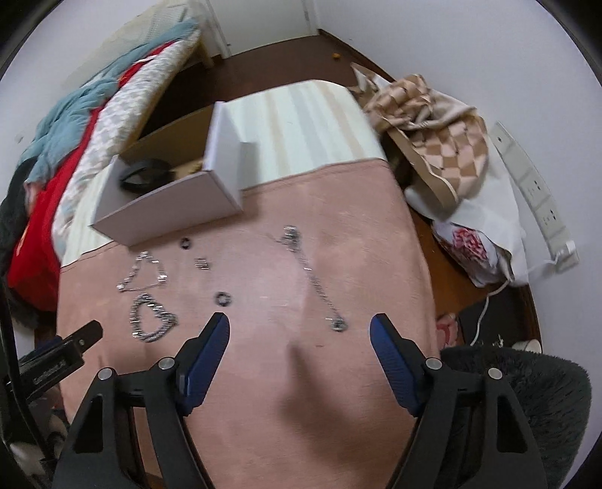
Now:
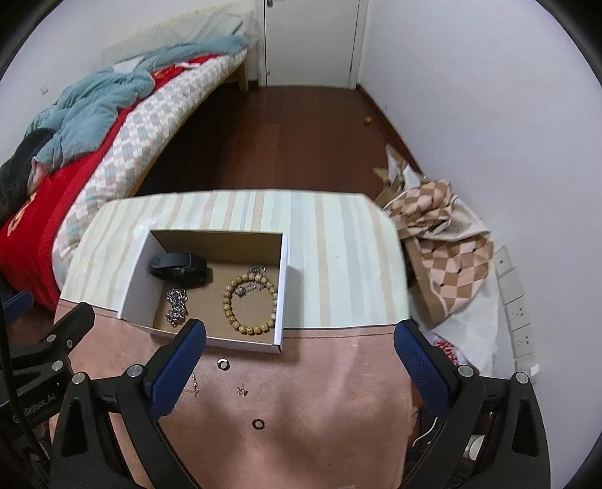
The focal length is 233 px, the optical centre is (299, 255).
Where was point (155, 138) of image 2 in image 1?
[128, 118]
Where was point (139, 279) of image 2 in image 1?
[111, 192]
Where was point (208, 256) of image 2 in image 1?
[168, 159]
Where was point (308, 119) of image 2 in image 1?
[277, 70]
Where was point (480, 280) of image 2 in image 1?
[481, 157]
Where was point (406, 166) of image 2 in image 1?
[377, 77]
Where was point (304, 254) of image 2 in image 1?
[257, 130]
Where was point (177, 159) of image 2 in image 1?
hidden
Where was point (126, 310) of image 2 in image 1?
[98, 218]
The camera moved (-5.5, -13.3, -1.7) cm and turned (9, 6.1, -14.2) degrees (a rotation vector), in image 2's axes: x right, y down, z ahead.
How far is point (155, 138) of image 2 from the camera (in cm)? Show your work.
In image 1: (128, 118)
Lens distortion: too large to triangulate
Depth: about 50.4 cm
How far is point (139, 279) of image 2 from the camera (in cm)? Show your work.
In image 1: (111, 192)
Lens distortion: too large to triangulate
Depth: about 22.0 cm
